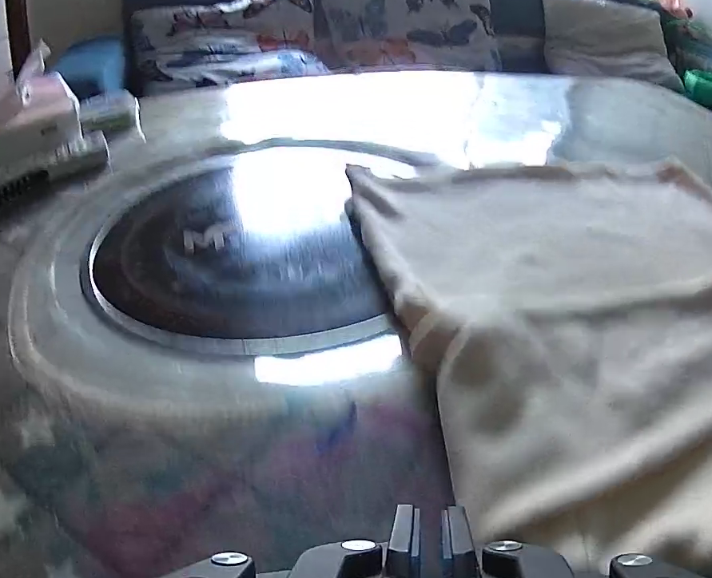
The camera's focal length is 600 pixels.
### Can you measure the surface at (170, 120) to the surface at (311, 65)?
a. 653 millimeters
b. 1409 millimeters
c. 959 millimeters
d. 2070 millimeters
b

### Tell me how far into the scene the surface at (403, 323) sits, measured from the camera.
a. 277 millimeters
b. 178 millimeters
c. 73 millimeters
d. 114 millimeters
a

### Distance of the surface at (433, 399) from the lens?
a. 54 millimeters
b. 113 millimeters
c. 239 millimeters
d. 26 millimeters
c

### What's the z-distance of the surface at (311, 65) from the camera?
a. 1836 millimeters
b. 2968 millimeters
a

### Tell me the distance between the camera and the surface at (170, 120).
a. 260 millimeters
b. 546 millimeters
b

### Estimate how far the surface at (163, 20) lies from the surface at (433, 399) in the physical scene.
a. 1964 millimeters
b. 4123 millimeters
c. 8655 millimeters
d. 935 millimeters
a

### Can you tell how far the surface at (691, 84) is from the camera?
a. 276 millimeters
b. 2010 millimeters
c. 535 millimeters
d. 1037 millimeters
b

